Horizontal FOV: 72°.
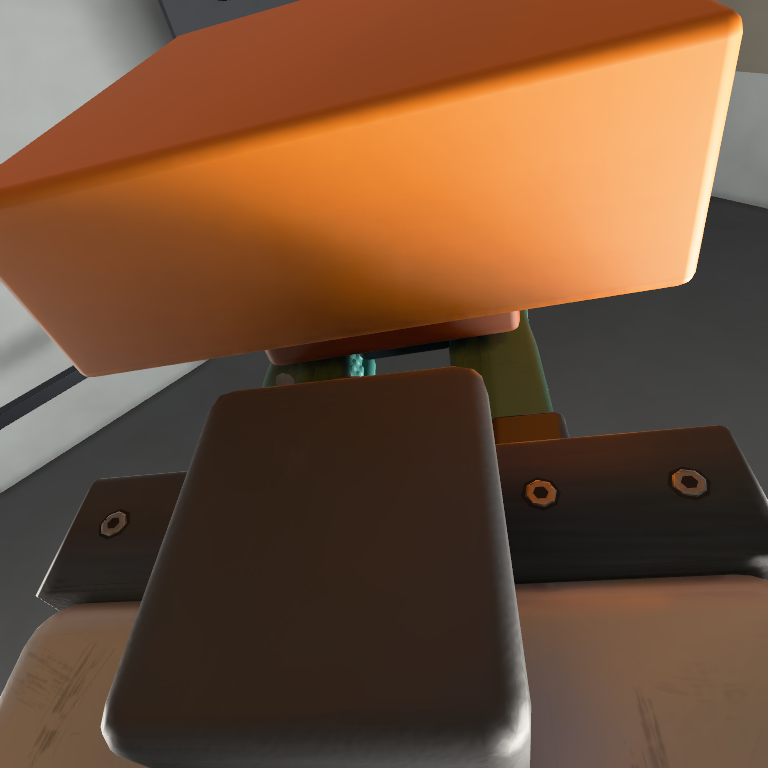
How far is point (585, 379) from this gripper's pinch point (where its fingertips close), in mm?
2150

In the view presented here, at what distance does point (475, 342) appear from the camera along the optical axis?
0.345 feet

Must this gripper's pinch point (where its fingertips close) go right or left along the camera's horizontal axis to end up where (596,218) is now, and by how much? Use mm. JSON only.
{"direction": "right", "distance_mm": 17}

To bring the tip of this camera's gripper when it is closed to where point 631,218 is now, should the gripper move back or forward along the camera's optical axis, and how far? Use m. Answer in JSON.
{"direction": "back", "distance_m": 0.094}

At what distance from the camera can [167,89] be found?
82 millimetres

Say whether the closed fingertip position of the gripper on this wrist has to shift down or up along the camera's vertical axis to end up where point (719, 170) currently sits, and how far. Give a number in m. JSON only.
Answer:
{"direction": "up", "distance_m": 1.094}

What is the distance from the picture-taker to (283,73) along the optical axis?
0.07 meters

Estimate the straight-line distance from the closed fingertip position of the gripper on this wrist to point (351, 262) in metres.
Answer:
0.09

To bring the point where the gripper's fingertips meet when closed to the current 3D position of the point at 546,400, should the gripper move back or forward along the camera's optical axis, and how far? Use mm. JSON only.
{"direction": "back", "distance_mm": 63}

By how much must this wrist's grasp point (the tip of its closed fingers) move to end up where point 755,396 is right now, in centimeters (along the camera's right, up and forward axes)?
(136.0, -8.1, 179.2)

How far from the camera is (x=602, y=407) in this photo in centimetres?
203.3

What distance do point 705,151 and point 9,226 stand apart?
80 millimetres

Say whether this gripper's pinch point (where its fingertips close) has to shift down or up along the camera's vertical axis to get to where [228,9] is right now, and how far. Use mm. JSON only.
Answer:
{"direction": "up", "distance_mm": 1146}

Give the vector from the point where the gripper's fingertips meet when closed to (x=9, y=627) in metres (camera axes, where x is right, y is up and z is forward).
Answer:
(-1.300, -0.875, 1.671)

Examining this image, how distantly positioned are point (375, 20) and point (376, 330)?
50 millimetres

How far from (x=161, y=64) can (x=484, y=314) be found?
82 mm

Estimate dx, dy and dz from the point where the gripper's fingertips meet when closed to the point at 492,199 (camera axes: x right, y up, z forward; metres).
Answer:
(0.005, -0.014, -0.095)

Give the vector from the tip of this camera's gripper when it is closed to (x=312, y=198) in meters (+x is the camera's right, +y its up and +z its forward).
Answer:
(-0.015, -0.013, -0.094)

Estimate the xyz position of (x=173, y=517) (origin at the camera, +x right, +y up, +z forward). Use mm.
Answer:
(-20, -13, 50)

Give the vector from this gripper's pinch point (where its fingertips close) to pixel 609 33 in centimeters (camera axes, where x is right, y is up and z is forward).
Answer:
(1.5, -0.1, -10.4)
